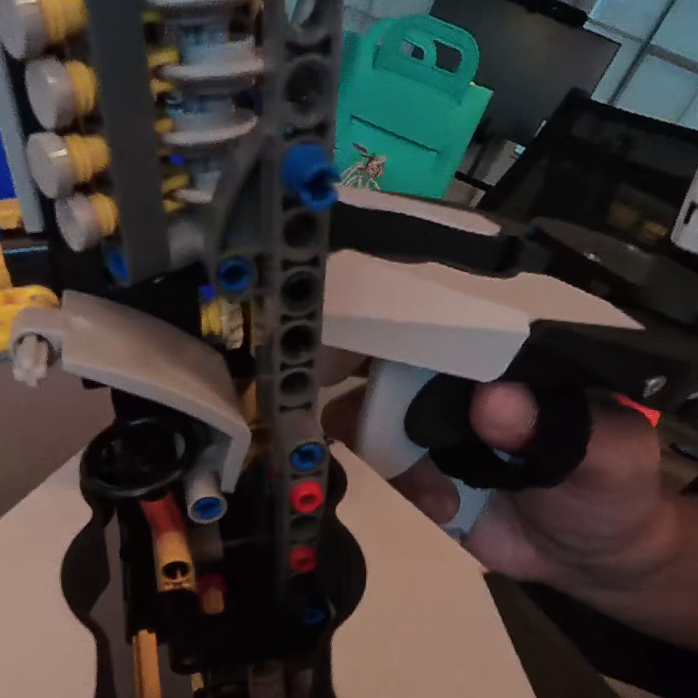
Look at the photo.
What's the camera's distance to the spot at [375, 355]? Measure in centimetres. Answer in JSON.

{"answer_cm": 14.9}

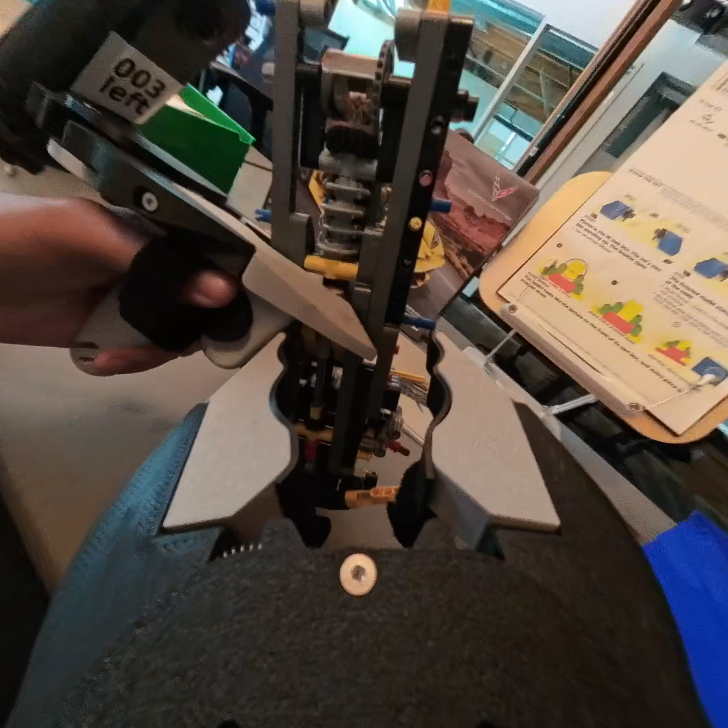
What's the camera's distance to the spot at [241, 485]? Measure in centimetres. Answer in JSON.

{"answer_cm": 6.8}

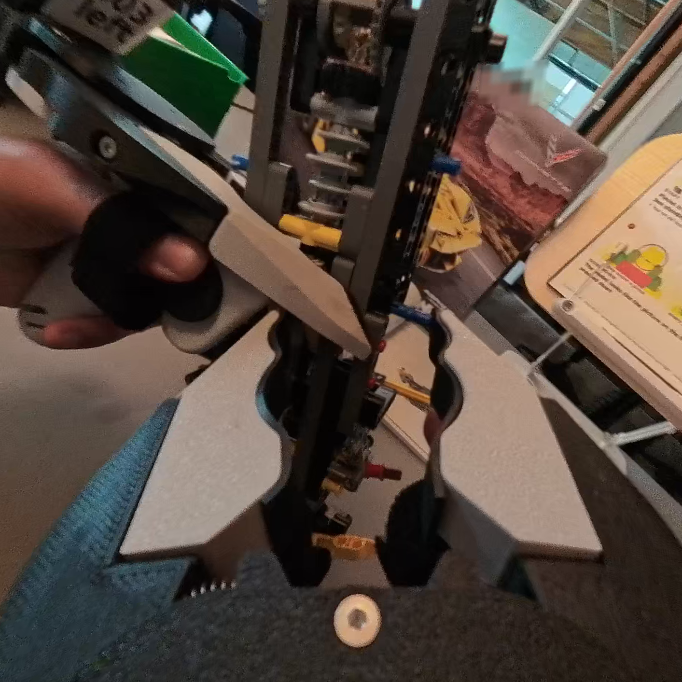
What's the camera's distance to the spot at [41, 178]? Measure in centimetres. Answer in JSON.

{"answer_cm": 13.4}

